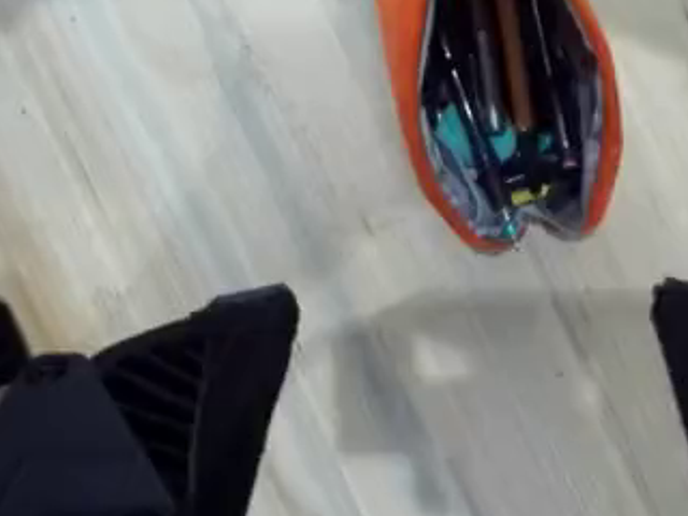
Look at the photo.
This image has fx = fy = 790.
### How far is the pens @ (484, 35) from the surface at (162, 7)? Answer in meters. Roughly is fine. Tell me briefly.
It's about 0.18 meters.

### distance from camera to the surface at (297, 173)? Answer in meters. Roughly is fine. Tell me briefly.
Its depth is about 0.44 meters.

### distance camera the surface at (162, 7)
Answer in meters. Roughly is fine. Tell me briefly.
0.45 meters from the camera.

